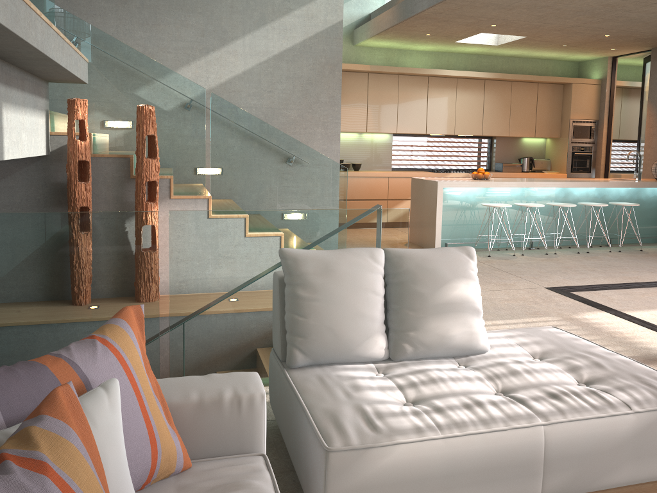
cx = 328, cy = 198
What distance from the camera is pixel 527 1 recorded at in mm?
6271

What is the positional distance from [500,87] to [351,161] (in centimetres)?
286

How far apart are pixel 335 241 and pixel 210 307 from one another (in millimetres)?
761

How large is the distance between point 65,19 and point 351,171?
17.8 ft

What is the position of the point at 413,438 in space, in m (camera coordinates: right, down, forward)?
(0.27, 0.78, 1.83)

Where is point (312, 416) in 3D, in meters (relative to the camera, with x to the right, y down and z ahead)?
(-0.06, 0.75, 1.96)

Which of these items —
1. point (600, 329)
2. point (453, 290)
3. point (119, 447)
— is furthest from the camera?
point (600, 329)

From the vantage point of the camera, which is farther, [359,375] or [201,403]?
[359,375]

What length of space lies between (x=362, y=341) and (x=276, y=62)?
15.0ft

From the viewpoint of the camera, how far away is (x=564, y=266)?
6.51 m

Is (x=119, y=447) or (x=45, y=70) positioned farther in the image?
(x=45, y=70)

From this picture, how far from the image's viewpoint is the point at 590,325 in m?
4.34

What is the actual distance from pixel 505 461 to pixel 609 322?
9.73 feet

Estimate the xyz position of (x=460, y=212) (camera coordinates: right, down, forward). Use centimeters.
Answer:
(172, 17, 739)

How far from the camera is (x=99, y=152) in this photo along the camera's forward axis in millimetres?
4747

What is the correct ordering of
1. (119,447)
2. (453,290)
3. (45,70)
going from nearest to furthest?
(119,447), (453,290), (45,70)

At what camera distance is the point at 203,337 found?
9.84ft

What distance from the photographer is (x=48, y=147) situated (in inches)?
177

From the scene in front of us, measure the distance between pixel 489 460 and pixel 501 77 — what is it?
8.42 m

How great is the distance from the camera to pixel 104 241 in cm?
282

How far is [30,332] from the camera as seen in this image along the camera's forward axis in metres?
2.77

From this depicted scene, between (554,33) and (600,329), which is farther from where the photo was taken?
(554,33)

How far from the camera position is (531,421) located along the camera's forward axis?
6.45ft
